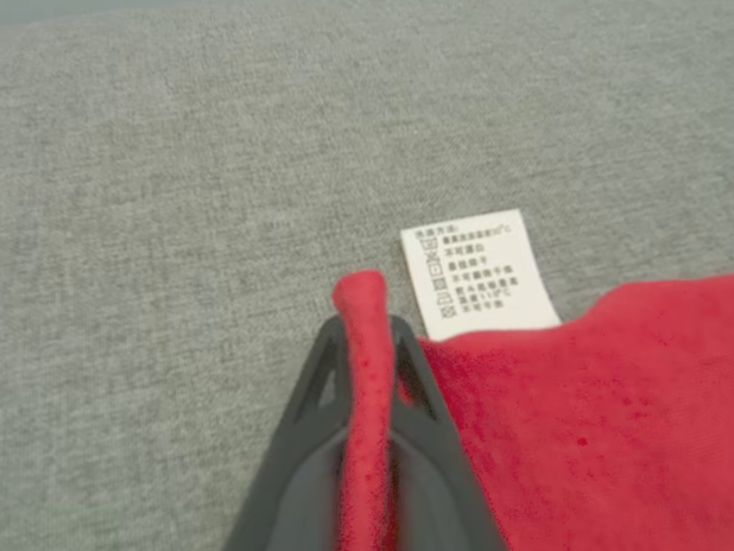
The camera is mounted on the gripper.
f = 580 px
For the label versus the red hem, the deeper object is the label.
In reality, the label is 2.6 cm wide.
